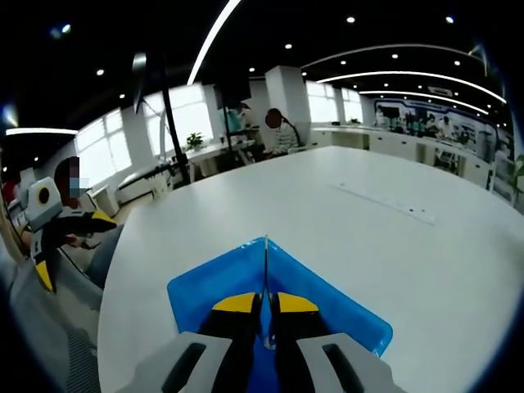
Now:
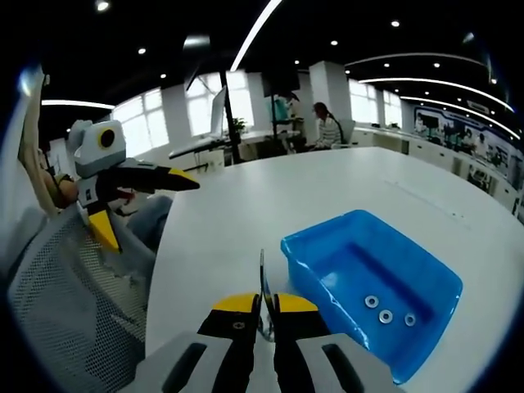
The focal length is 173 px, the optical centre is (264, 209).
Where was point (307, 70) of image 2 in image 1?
[263, 76]
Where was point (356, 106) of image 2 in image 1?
[315, 106]
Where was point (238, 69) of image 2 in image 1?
[195, 82]
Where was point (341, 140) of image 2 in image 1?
[298, 143]
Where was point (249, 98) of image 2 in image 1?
[207, 111]
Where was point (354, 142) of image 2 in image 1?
[313, 142]
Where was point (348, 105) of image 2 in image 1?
[306, 106]
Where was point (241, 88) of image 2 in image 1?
[199, 101]
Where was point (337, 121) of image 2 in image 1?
[293, 125]
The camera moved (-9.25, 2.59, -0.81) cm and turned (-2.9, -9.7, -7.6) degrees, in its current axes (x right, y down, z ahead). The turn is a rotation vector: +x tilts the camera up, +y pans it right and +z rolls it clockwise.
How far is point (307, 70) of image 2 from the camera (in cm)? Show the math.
Same point in image 1: (263, 76)
Lens distortion: too large to triangulate
Estimated depth ≈ 345.7 cm
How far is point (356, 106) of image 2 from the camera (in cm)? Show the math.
Same point in image 1: (315, 106)
Lens distortion: too large to triangulate
Estimated depth ≈ 400.3 cm
